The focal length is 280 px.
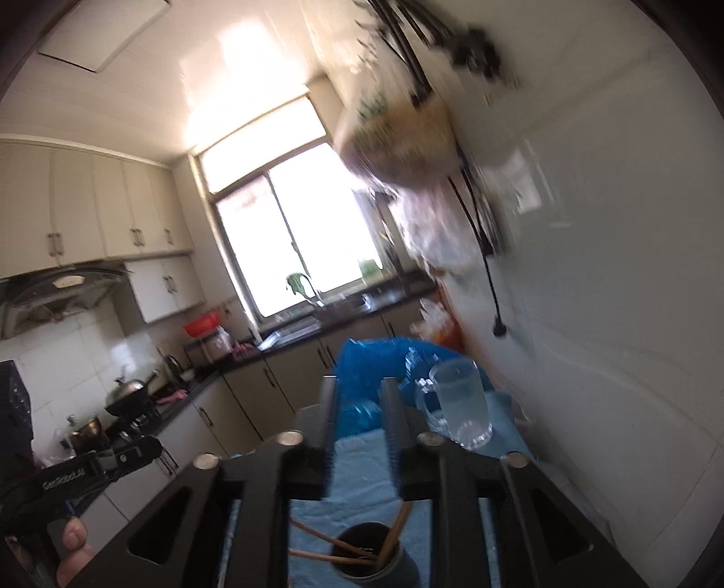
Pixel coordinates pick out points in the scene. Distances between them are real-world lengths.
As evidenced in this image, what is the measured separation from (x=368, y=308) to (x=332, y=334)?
245mm

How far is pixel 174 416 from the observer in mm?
1112

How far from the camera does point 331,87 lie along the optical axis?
5.505ft

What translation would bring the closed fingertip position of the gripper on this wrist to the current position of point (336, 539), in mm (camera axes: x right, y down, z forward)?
(-23, 223, 111)

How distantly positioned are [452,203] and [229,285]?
1.949 meters

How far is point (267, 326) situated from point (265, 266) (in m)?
0.484

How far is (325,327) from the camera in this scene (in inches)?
60.50

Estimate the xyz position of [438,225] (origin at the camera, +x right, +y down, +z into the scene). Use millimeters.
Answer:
(195, -210, 615)

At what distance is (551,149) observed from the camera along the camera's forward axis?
21.5 cm

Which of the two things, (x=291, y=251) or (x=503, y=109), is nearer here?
(x=503, y=109)

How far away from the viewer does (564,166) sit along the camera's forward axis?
0.683ft

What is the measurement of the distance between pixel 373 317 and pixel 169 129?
6.744ft

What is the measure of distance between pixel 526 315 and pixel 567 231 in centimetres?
25.2

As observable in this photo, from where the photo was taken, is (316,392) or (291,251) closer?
(316,392)

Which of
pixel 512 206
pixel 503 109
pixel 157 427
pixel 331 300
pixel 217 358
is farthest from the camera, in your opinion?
pixel 331 300

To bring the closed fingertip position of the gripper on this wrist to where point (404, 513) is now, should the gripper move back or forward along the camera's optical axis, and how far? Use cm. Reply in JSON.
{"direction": "forward", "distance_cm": 8.5}

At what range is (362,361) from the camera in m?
0.843

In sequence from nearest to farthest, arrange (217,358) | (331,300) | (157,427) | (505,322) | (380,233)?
(505,322), (157,427), (217,358), (380,233), (331,300)

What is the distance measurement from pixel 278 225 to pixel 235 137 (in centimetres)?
96.1

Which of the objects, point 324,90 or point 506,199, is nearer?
point 506,199

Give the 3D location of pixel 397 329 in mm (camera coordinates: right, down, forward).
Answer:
(224, 84, 1490)

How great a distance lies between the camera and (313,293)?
1982 mm

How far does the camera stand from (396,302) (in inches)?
57.38

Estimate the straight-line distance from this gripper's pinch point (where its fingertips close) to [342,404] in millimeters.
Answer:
728

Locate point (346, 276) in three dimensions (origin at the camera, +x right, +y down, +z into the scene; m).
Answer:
(-0.072, -0.284, 2.096)

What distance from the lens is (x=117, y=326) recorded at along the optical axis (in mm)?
1377

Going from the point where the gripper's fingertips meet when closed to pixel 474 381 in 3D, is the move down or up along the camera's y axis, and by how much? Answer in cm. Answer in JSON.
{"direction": "down", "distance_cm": 7.1}
